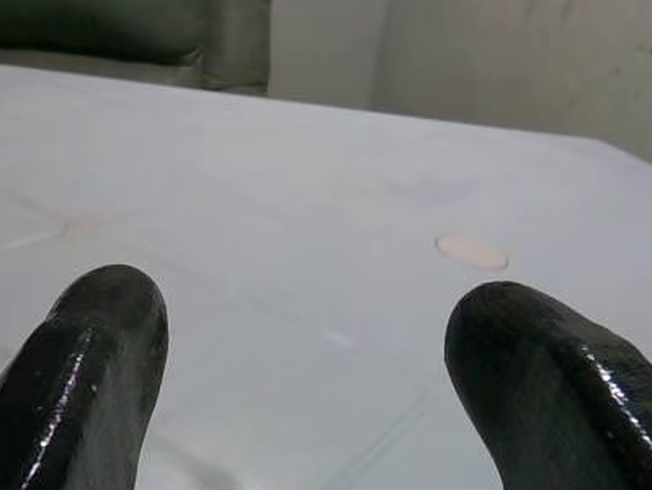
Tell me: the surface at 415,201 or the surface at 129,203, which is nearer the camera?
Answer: the surface at 129,203
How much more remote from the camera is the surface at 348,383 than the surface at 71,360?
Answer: approx. 24.4 cm
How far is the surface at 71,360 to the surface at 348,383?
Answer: approx. 25.2 cm
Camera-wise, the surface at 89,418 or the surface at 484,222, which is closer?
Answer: the surface at 89,418
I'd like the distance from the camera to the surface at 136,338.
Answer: approx. 8.2 cm
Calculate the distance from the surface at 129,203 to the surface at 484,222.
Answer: approx. 27.8 cm
